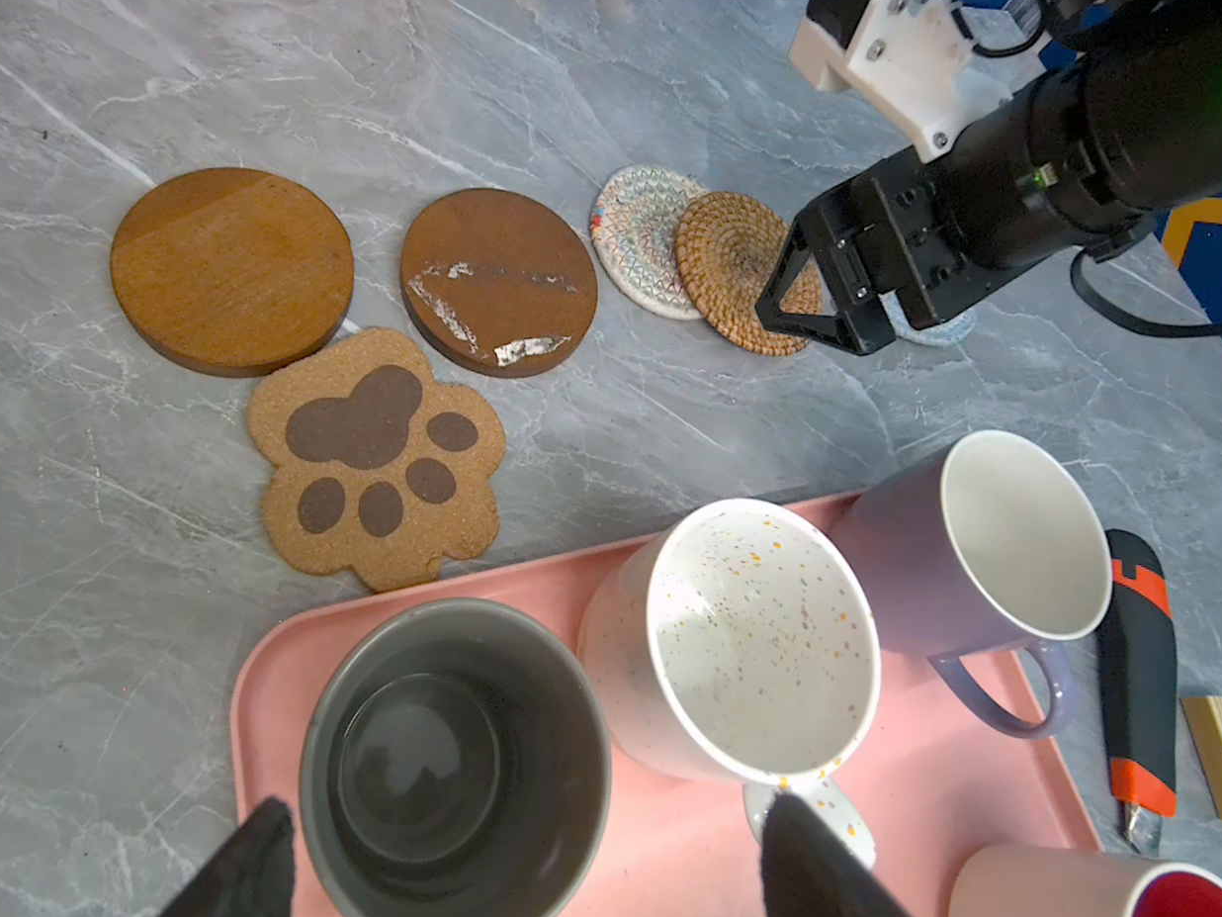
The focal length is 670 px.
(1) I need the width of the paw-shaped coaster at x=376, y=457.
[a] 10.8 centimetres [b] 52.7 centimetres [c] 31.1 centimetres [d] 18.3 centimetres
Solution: a
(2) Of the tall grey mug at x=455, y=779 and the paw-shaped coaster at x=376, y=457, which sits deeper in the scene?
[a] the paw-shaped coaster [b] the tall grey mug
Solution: a
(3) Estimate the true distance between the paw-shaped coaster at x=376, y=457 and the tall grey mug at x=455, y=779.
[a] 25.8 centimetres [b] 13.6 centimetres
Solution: b
